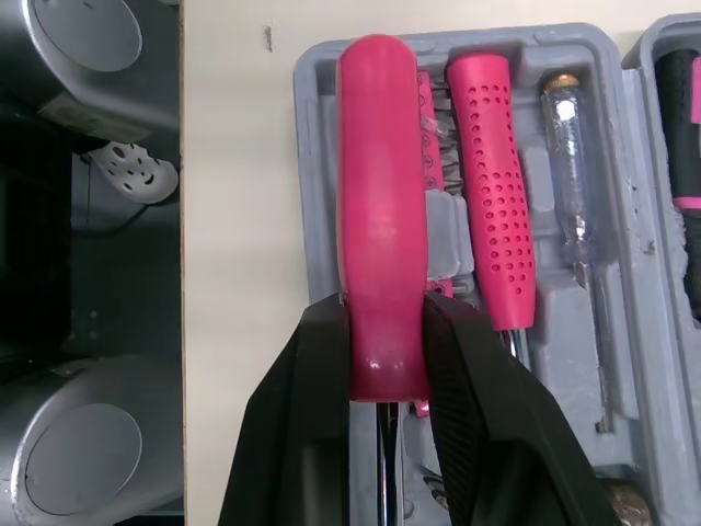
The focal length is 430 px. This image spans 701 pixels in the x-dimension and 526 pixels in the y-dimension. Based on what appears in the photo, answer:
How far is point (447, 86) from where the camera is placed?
159 mm

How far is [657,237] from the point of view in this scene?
0.148 m

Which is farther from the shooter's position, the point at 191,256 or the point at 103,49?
the point at 103,49

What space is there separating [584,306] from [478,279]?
0.122 ft

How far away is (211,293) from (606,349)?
0.146 meters

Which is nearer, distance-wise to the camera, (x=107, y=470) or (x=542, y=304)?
(x=542, y=304)

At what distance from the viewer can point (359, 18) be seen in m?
0.175

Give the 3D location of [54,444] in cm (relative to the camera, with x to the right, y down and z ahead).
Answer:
(-15.6, 9.4, 22.3)

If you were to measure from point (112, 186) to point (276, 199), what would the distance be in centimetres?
72.1

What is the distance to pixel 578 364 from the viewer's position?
146mm

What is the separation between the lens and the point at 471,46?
0.152 metres

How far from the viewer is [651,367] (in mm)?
143

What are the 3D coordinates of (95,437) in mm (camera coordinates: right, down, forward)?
(-143, 96, 238)

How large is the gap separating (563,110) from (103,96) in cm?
23.9

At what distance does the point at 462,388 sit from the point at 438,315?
19mm

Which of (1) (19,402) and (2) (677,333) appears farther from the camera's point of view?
(1) (19,402)

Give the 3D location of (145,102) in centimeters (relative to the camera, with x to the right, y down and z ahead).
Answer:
(-12.6, -10.0, 25.9)

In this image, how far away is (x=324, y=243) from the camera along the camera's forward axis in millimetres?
145

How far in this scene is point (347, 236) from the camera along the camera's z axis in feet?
0.306

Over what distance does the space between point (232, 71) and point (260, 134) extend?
0.029 meters

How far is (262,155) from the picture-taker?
171mm
